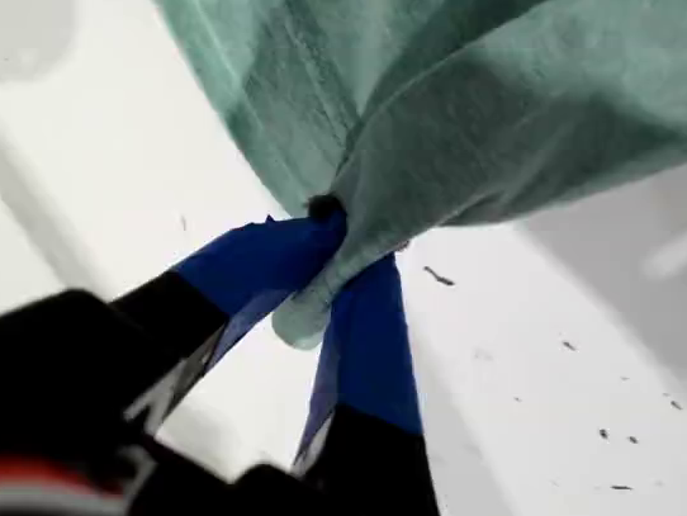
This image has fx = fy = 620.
[request] Depth estimate for pixel <19, 258>, please. In centimeters, please. Reply in plain English.
[reply] The camera is 30.9 cm from pixel <19, 258>.
[request] distance from camera to pixel <538, 479>? In centimeters, please. Reply in plain English.
[reply] Somewhere near 22.5 cm.
[request] What is the distance between the camera and pixel <593, 450>? In centimeters, please. Reply in plain English.
[reply] It's roughly 20.3 cm from the lens.
[request] Checking: how far is pixel <138, 43> from pixel <648, 340>? In centimeters, please. Reply in plain English.
[reply] roughly 17.0 cm
[request] Find which of pixel <138, 43> and pixel <288, 416> lies farther from the camera. Reply in plain English.
[reply] That would be pixel <288, 416>.
[request] Please estimate how far pixel <222, 394> lies from pixel <538, 479>. In centimeters, please. Reply in plain English.
[reply] That's roughly 14.9 cm.
[request] pixel <222, 394> further than 16 cm from cam
Answer yes or no.
[reply] yes
